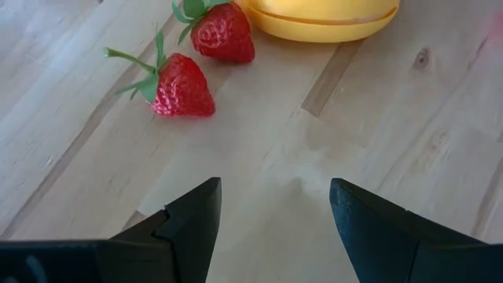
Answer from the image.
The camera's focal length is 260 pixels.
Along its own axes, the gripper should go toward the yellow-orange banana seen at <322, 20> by 2 centimeters right and 7 centimeters up.
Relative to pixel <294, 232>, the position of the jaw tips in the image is higher.
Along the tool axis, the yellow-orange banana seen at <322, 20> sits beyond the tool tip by 4 centimeters.
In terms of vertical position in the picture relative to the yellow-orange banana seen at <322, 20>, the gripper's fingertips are further down.
